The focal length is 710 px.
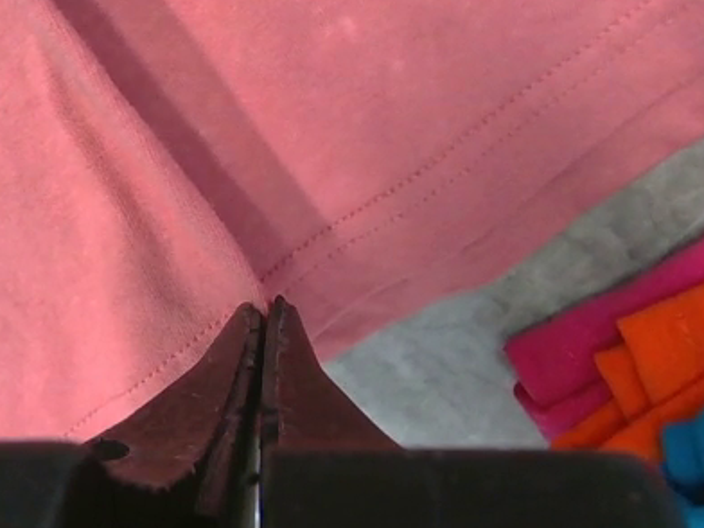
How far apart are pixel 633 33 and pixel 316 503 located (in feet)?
0.45

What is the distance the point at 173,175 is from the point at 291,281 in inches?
1.43

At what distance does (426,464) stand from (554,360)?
147 millimetres

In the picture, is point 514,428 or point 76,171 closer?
point 76,171

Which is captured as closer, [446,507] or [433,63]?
[446,507]

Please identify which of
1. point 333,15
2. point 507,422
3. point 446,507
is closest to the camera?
point 446,507

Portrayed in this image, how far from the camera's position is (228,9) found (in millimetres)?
134

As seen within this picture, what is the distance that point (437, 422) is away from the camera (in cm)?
19.6

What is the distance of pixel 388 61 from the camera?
0.468 ft

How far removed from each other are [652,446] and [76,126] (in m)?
0.14

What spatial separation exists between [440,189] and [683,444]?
70 mm

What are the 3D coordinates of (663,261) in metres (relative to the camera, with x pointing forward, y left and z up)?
(0.175, -0.074, 0.001)

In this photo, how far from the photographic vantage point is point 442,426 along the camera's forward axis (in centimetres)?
19.7

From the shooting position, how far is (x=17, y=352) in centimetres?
16.3

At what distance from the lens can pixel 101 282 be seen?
15.4 cm

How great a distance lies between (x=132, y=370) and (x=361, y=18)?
0.312ft

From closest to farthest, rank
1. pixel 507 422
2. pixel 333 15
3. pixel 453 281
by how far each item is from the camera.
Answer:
pixel 333 15 → pixel 453 281 → pixel 507 422

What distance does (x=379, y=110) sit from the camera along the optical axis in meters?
0.15

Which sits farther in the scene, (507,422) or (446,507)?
(507,422)

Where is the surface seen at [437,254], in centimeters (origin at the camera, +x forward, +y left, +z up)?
(16.3, -1.9, 0.2)

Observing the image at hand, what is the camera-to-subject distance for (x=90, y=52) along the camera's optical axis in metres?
0.13

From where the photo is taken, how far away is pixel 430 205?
0.16m

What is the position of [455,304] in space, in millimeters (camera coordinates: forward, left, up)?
(177, -25, -10)
